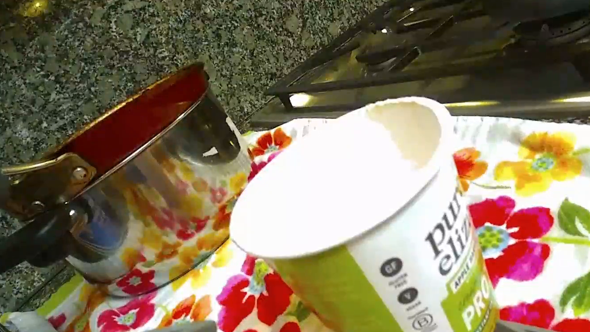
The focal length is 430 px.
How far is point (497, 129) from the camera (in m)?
0.293
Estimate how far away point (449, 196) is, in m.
0.132
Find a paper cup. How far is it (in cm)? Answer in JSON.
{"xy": [332, 204], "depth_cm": 18.0}
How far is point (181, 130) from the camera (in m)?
0.312
